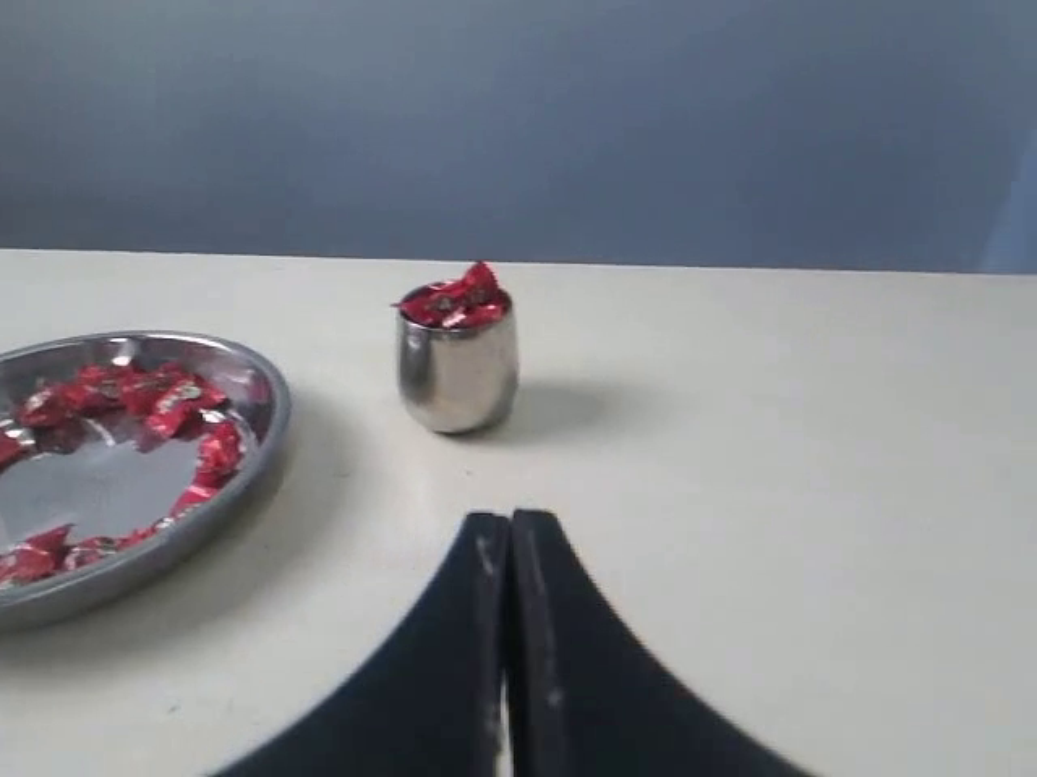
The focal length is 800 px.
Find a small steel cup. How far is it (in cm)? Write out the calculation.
Pixel: (457, 368)
Edges: (397, 375), (517, 359)
Size in pixels = sqrt((517 - 397)^2 + (375 - 359)^2) = 121 px
Real size: about 7.0 cm
Distance = focal length * real size / size in pixels = 800 * 7.0 / 121 = 46.3 cm
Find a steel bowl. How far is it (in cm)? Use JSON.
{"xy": [130, 467], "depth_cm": 45.2}
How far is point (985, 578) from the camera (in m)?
0.371
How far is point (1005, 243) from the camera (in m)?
0.913
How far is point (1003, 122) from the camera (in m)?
0.843
